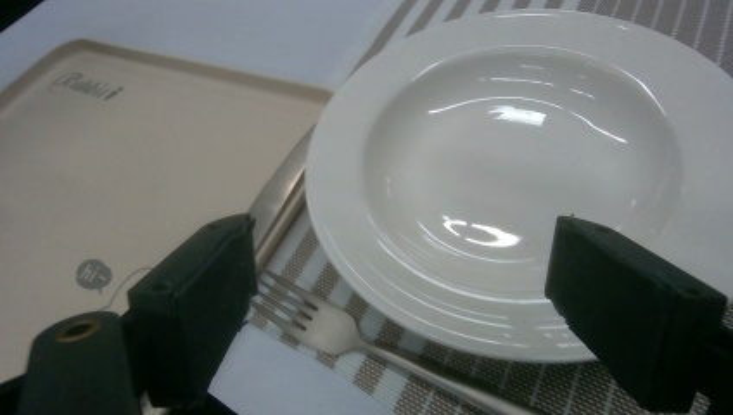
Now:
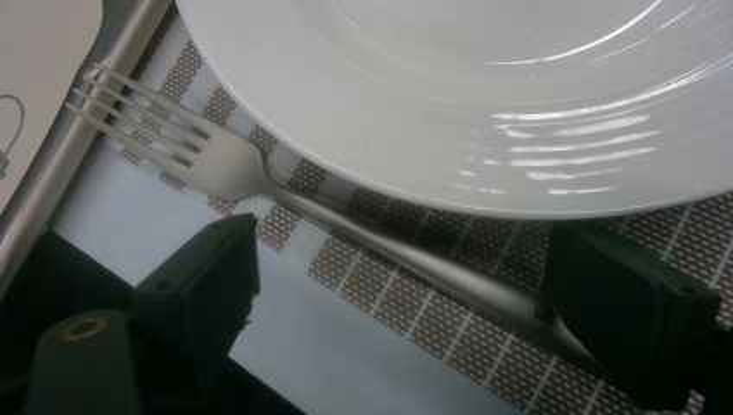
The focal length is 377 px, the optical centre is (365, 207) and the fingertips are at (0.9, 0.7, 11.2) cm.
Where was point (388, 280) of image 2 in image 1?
[455, 414]
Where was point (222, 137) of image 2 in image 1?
[326, 309]
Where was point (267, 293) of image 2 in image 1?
out of view
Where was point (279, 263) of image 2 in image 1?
[369, 402]
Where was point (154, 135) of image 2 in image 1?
[278, 305]
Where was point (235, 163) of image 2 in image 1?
[337, 327]
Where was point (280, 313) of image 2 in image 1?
out of view
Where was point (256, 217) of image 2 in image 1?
[354, 366]
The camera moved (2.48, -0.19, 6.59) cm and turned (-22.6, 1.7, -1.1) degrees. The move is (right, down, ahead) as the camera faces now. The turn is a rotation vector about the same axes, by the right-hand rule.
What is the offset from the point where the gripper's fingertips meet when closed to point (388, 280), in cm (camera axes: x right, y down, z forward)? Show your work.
Match in image 1: (455, 414)
Lens distortion: small
Without the rotation = (455, 414) rotated by (22.6, -1.7, 1.1) degrees = (431, 248)
Parallax in x = 431 - 388 = 43 px
Pixels from centre = 431 - 365 = 66 px
Depth = (focal length * move right - pixels from centre * move ahead) / parallax = (377 * 2.48 - 66 * 6.59) / 43 = (934.96 - 434.94) / 43 = 500.02 / 43 = 11.6 cm
Right of the camera = (x - centre x) * depth / focal length = (388 - 365) * 11.6 / 377 = 0.7 cm
Down from the camera = (y - centre y) * depth / focal length = (280 - 207) * 11.6 / 377 = 2.2 cm
Offset = (right, down, depth) - fingertips = (0.7, 2.2, 11.6) - (0.9, 0.7, 11.2) = (-0.2, 1.5, 0.4) cm
Is that point where the fingertips would close? maybe
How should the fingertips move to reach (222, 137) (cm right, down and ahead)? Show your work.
Match in image 1: (326, 309)
Lens distortion: small
Without the rotation = (326, 309) rotated by (22.6, -1.7, 1.1) degrees = (315, 157)
Parallax in x = 315 - 222 = 93 px
Pixels from centre = 315 - 365 = -50 px
Depth = (focal length * move right - pixels from centre * move ahead) / parallax = (377 * 2.48 - (-50) * 6.59) / 93 = (934.96 - (-329.5)) / 93 = 1264.46 / 93 = 13.6 cm
Right of the camera = (x - centre x) * depth / focal length = (222 - 365) * 13.6 / 377 = -5.2 cm
Down from the camera = (y - centre y) * depth / focal length = (137 - 207) * 13.6 / 377 = -2.5 cm
Offset = (right, down, depth) - fingertips = (-5.2, -2.5, 13.6) - (0.9, 0.7, 11.2) = (-6.1, -3.2, 2.4) cm
Is that point where the fingertips would close? no
